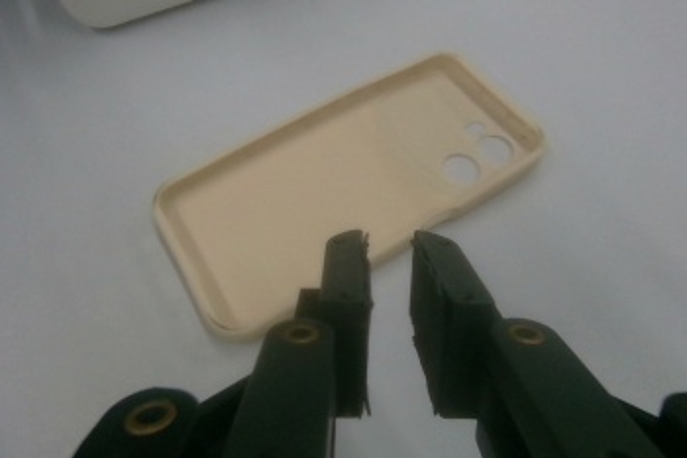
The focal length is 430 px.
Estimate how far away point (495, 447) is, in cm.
6.8
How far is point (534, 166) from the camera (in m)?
0.20
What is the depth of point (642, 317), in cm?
16.5
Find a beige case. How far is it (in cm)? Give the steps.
Location: (405, 152)
Opposite edges: (180, 274), (512, 108)
Apparent size = √((512 - 180)² + (274 - 108)²) = 371 px
True size ≈ 16.8 cm
Depth = focal length · true size / apparent size = 430 · 16.8 / 371 = 19.5 cm
